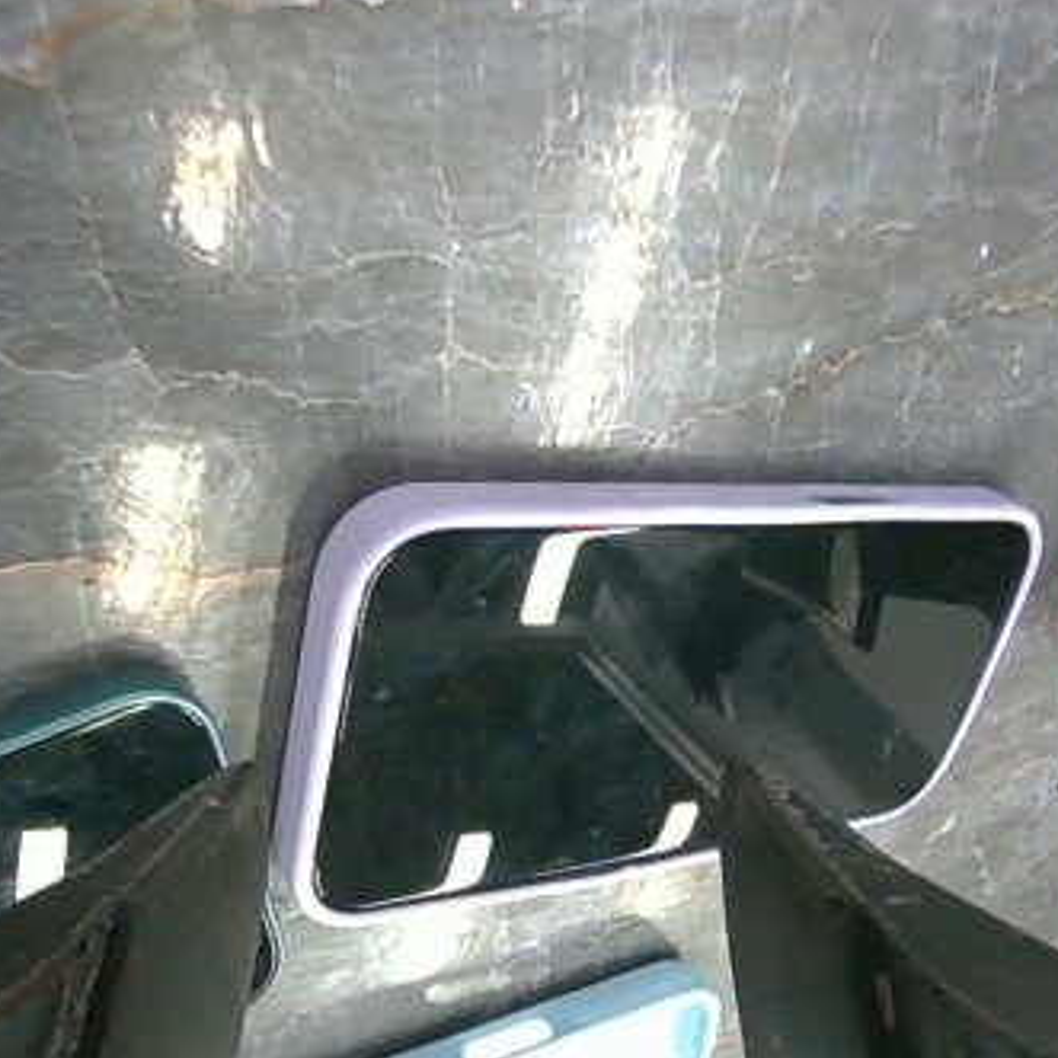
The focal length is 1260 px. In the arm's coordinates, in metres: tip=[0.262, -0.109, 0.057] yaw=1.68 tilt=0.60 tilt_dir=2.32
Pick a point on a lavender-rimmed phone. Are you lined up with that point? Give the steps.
Lavender-rimmed phone: at (538, 660)
Where the gripper would land, going straight down: (359, 638)
Offset right in the image ~ 0.031 m
Offset up in the image ~ -0.013 m
Image right, in the arm's axes = (cos(yaw), sin(yaw)) = (cos(1.68), sin(1.68)) = (-0.109, 0.994)
Image up, in the arm's axes = (-sin(yaw), cos(yaw)) = (-0.994, -0.109)
Move = offset right * image right + offset up * image up = 0.031 * (-0.109, 0.994) + (-0.013) * (-0.994, -0.109) = (0.010, 0.032) m
New position = tip + move = (0.262, -0.109) + (0.010, 0.032) = (0.272, -0.077) m
Distance to move = sqrt(0.010**2 + 0.032**2) = 0.034 m
Lined up (within 0.02 m)? 0.034 >= 0.02, so no
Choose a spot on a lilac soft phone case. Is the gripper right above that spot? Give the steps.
Lilac soft phone case: at (404, 513)
Where the gripper would land, going straight down: (359, 638)
Offset right in the image ~ 0.009 m
Offset up in the image ~ 0.017 m
Image right, in the arm's axes = (cos(yaw), sin(yaw)) = (cos(1.68), sin(1.68)) = (-0.109, 0.994)
Image up, in the arm's axes = (-sin(yaw), cos(yaw)) = (-0.994, -0.109)
Move = offset right * image right + offset up * image up = 0.009 * (-0.109, 0.994) + 0.017 * (-0.994, -0.109) = (-0.018, 0.007) m
New position = tip + move = (0.262, -0.109) + (-0.018, 0.007) = (0.244, -0.102) m
Distance to move = sqrt((-0.018)**2 + 0.007**2) = 0.019 m
Lined up (within 0.02 m)? 0.019 < 0.02, so yes
